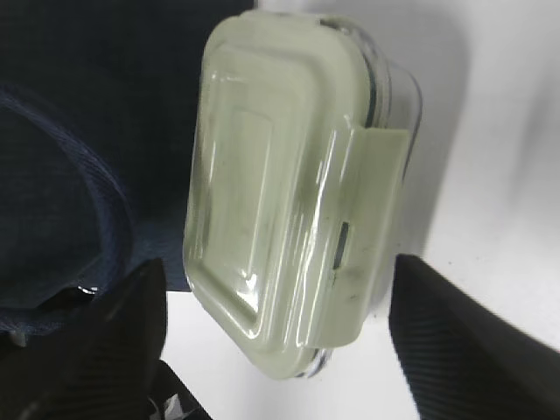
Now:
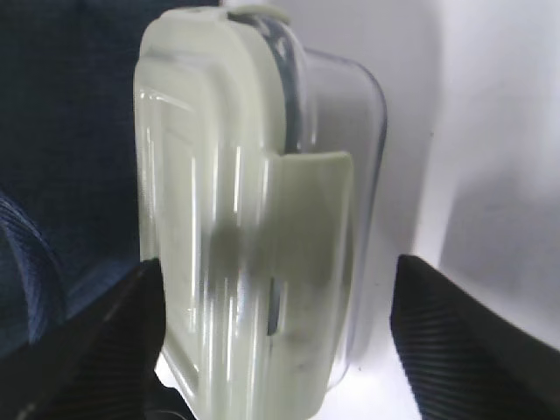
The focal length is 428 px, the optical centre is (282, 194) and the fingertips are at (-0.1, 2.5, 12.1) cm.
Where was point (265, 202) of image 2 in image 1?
[348, 163]
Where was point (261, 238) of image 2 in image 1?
[342, 191]
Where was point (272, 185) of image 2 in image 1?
[355, 151]
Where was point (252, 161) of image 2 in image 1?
[340, 132]
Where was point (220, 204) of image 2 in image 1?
[304, 165]
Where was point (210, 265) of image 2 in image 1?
[285, 215]
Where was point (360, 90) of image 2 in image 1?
[403, 89]
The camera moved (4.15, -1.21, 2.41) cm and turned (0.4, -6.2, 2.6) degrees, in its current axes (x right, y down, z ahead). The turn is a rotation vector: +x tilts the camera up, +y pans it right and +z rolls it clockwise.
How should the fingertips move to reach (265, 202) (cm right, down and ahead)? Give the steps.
In image 1: (348, 163)
Lens distortion: small
Corrected for the turn = (348, 163) rotated by (-0.4, 6.2, -2.6) degrees = (395, 161)
Parallax in x = 395 - 265 = 130 px
Pixels from centre = 395 - 282 = 113 px
Depth = (focal length * move right - pixels from centre * move ahead) / parallax = (428 * 4.15 - 113 * 2.41) / 130 = (1776.2 - 272.33) / 130 = 1503.87 / 130 = 11.6 cm
Right of the camera = (x - centre x) * depth / focal length = (265 - 282) * 11.6 / 428 = -0.5 cm
Down from the camera = (y - centre y) * depth / focal length = (202 - 194) * 11.6 / 428 = 0.2 cm
From the fingertips = (right, down, depth) - fingertips = (-0.5, 0.2, 11.6) - (-0.1, 2.5, 12.1) = (-0.4, -2.3, -0.5) cm
Between the fingers? no
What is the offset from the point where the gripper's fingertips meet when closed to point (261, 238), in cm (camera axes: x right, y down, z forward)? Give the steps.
In image 1: (342, 191)
Lens distortion: small
Corrected for the turn = (342, 191) rotated by (-0.4, 6.2, -2.6) degrees = (390, 190)
Parallax in x = 390 - 261 = 129 px
Pixels from centre = 390 - 282 = 108 px
Depth = (focal length * move right - pixels from centre * move ahead) / parallax = (428 * 4.15 - 108 * 2.41) / 129 = (1776.2 - 260.28) / 129 = 1515.92 / 129 = 11.8 cm
Right of the camera = (x - centre x) * depth / focal length = (261 - 282) * 11.8 / 428 = -0.6 cm
Down from the camera = (y - centre y) * depth / focal length = (238 - 194) * 11.8 / 428 = 1.2 cm
From the fingertips = (right, down, depth) - fingertips = (-0.6, 1.2, 11.8) - (-0.1, 2.5, 12.1) = (-0.5, -1.3, -0.3) cm
Between the fingers? maybe
